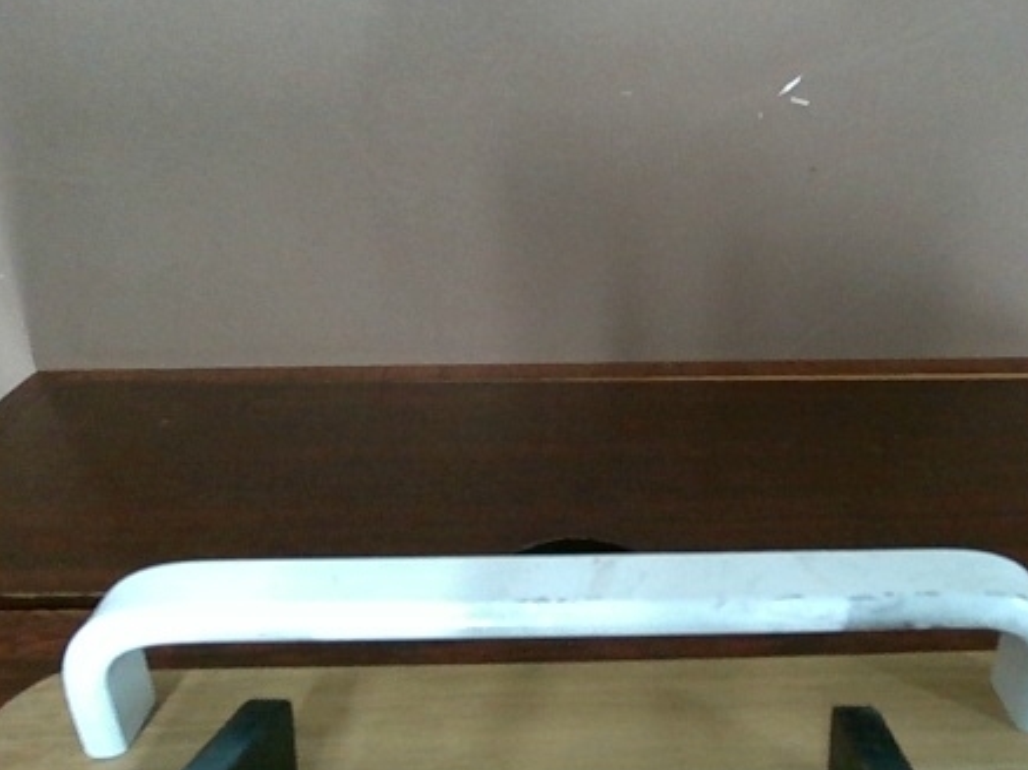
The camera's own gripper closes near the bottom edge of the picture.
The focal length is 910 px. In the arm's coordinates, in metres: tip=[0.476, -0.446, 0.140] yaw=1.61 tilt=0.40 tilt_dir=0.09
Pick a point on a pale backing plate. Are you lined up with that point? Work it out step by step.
Pale backing plate: at (569, 714)
Where the gripper would land: (562, 755)
Offset right in the picture ≈ 0.001 m
Offset up in the picture ≈ 0.006 m
Picture right, in the arm's axes = (cos(yaw), sin(yaw)) = (cos(1.61), sin(1.61)) = (-0.039, 0.999)
Picture up, in the arm's axes = (-sin(yaw), cos(yaw)) = (-0.999, -0.039)
Move = offset right × picture right + offset up × picture up = 0.001 × (-0.039, 0.999) + 0.006 × (-0.999, -0.039) = (-0.006, 0.001) m
Goal = tip + move = (0.476, -0.446) + (-0.006, 0.001) = (0.470, -0.445) m
Length of the move = √((-0.006)² + 0.001²) = 0.006 m
Lined up (within 0.02 m)? 0.006 < 0.02, so yes
